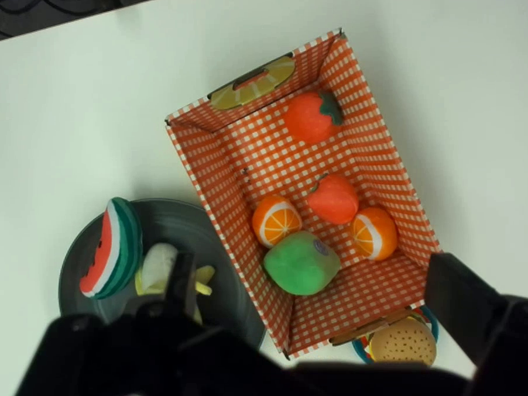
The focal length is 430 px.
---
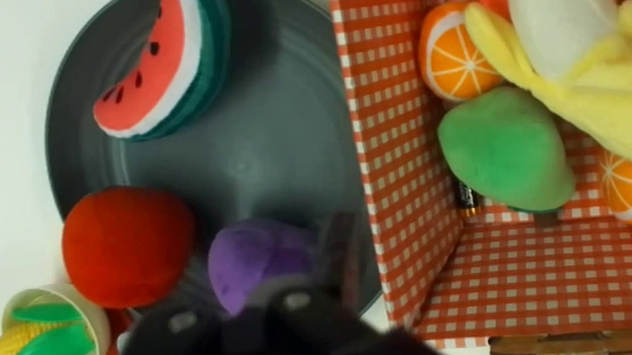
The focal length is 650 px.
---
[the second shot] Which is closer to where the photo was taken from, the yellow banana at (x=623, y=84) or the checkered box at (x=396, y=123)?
The yellow banana.

